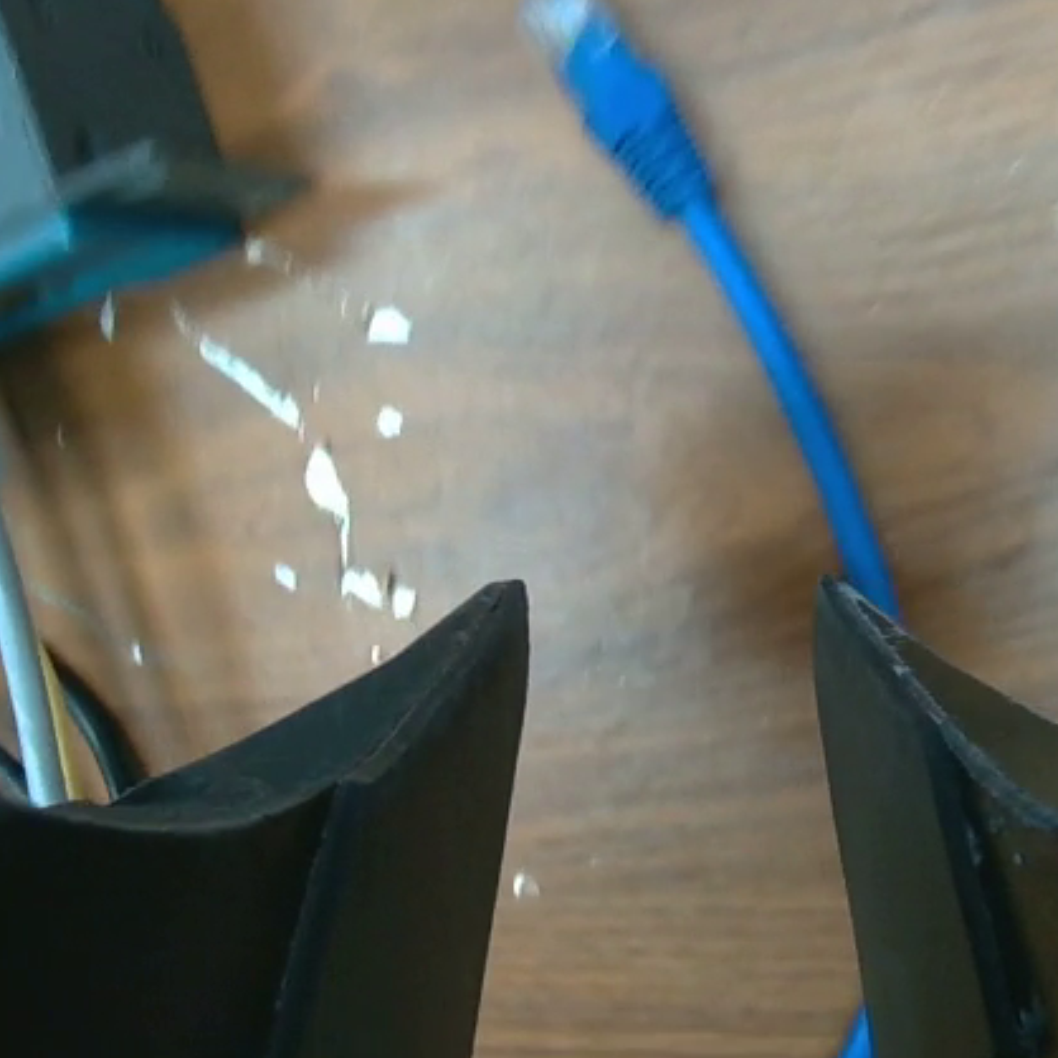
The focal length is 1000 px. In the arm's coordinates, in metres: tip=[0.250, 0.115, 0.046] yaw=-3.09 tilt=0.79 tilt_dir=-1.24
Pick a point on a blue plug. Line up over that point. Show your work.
Blue plug: at (608, 79)
Going straight down, the gripper lands at: (716, 557)
Offset right in the picture ≈ -0.014 m
Offset up in the picture ≈ 0.079 m
Picture right, in the arm's axes = (cos(yaw), sin(yaw)) = (cos(-3.09), sin(-3.09)) = (-0.999, -0.052)
Picture up, in the arm's axes = (-sin(yaw), cos(yaw)) = (0.052, -0.999)
Move = offset right * picture right + offset up * picture up = -0.014 * (-0.999, -0.052) + 0.079 * (0.052, -0.999) = (0.018, -0.078) m
Target = tip + move = (0.250, 0.115) + (0.018, -0.078) = (0.268, 0.037) m
Length of the move = sqrt(0.018^2 + (-0.078)^2) = 0.080 m
Already lined up (within 0.02 m)? 0.080 >= 0.02, so no
